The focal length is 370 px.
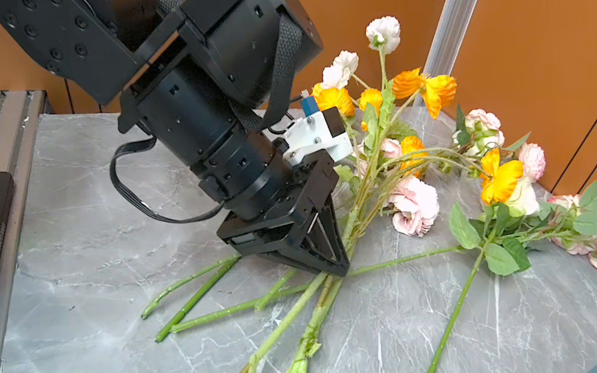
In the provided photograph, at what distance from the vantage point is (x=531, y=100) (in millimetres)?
649

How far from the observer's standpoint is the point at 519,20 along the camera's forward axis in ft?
2.177

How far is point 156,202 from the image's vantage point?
42.9 centimetres

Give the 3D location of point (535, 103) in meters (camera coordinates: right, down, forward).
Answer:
(0.422, -0.136, 0.644)

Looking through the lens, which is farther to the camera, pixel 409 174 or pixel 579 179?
pixel 579 179

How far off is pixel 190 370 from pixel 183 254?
11.8 cm

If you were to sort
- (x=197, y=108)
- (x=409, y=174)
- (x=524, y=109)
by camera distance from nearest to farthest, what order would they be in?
(x=197, y=108) < (x=409, y=174) < (x=524, y=109)

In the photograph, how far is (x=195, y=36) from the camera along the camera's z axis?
0.222 metres

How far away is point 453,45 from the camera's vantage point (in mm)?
792

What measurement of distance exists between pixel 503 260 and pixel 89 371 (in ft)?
1.300

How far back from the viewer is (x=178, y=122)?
24.4cm

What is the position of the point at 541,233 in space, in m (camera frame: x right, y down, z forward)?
(0.303, 0.056, 0.438)

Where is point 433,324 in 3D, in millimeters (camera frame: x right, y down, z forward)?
(131, 125, 340)

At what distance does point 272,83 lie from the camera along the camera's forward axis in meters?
0.231

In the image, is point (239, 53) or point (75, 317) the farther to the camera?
point (75, 317)

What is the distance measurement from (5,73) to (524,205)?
719mm

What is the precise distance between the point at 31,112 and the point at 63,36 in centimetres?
41.4

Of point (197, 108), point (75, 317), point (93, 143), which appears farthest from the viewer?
point (93, 143)

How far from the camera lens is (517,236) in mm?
431

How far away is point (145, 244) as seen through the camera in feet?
1.233

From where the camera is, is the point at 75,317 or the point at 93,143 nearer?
the point at 75,317

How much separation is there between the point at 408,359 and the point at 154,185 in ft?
1.088

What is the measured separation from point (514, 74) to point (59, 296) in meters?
0.749
